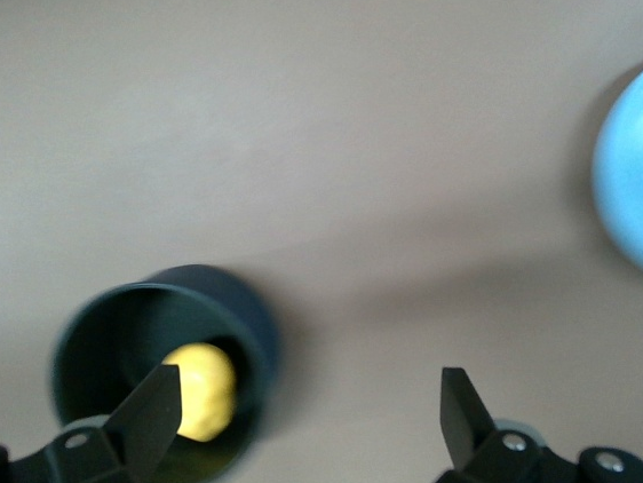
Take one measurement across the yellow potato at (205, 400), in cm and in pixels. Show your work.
Physical size ≈ 7.7 cm
Edges: (194, 344), (213, 437)
Size in the image = sqrt((213 - 194)^2 + (437 - 344)^2) = 95 px
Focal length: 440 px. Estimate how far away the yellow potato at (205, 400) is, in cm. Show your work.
Depth = focal length * physical size / size in the image = 440 * 7.7 / 95 = 35.7 cm
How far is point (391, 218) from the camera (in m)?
0.393
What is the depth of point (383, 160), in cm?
38.7
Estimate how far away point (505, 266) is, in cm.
39.1
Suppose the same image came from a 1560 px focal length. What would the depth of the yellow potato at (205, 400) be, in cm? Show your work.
Depth = focal length * physical size / size in the image = 1560 * 7.7 / 95 = 126.4 cm
